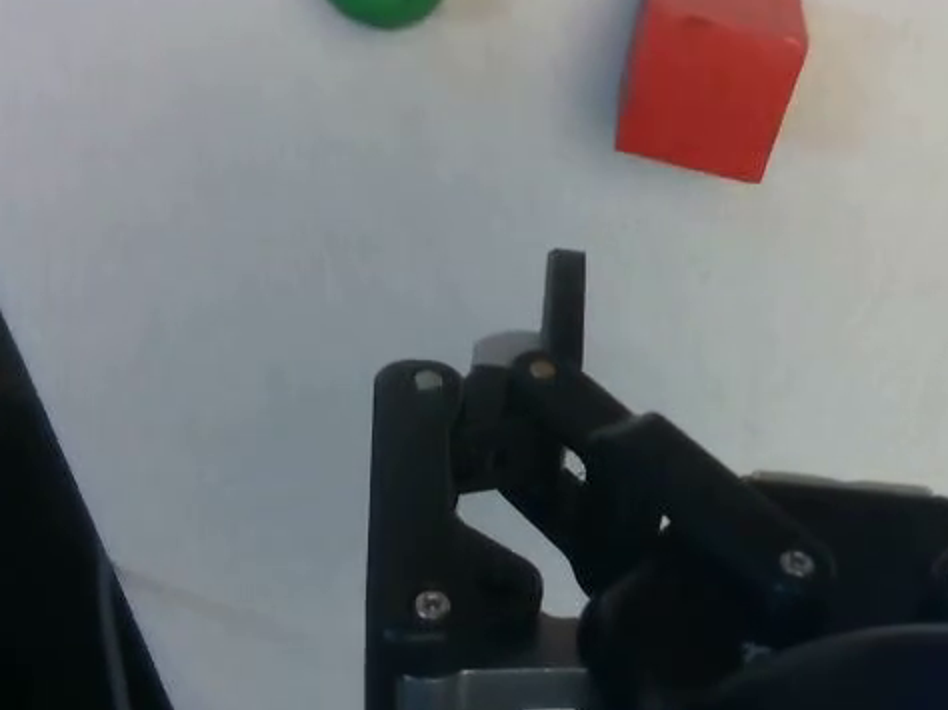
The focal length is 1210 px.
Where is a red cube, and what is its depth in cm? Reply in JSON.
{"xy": [723, 41], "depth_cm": 36.7}
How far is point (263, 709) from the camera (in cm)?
66.6
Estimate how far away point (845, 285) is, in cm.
48.0
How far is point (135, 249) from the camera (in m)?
0.476
